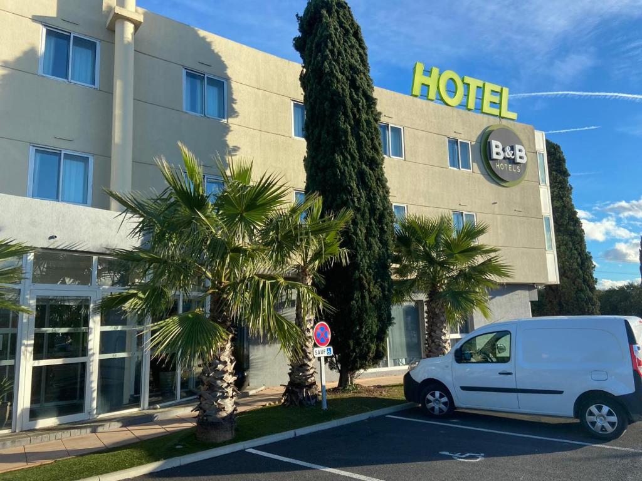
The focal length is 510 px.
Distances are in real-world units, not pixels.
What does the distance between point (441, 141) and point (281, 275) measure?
41.9ft

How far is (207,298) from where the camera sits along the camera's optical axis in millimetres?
12359

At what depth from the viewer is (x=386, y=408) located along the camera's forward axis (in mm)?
10508

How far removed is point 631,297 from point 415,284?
94.4 ft

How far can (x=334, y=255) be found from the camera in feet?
33.7

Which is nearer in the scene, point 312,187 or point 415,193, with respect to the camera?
point 312,187

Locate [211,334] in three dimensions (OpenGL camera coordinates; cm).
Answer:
(-154, -133, -714)

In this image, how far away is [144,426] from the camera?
9.69m

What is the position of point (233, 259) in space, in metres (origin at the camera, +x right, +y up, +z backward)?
(-1.34, -0.29, -7.77)

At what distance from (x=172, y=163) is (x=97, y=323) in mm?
4754

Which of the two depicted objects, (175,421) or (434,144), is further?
(434,144)

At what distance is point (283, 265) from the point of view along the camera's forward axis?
8477 mm

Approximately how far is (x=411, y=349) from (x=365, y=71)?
9.74 meters

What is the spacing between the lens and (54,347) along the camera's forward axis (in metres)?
9.58

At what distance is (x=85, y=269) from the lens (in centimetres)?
1020

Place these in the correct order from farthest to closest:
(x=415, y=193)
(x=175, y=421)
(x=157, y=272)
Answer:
1. (x=415, y=193)
2. (x=175, y=421)
3. (x=157, y=272)

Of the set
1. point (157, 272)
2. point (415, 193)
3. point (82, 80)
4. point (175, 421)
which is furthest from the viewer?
point (415, 193)

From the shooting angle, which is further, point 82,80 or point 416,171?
point 416,171

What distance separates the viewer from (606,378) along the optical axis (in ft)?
25.8

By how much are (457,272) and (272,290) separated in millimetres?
6870

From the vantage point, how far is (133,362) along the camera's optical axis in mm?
10836

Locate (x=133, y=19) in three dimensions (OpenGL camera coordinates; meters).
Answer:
(-4.62, 5.44, -12.45)

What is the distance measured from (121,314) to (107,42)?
6.85 m
